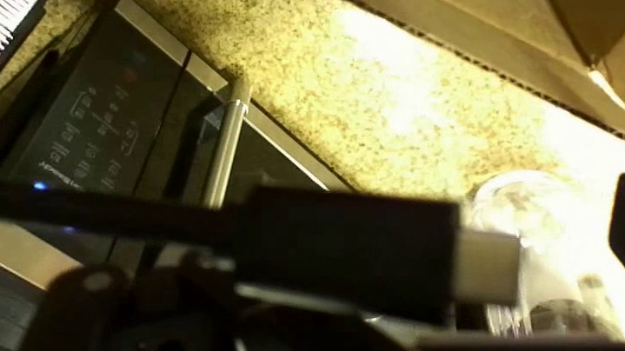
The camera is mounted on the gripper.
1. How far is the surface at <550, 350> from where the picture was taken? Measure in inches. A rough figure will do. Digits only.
4
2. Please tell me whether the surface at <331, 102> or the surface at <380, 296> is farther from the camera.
surface at <331, 102>
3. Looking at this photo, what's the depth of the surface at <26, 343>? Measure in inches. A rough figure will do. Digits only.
4
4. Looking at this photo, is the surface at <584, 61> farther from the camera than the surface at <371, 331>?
yes
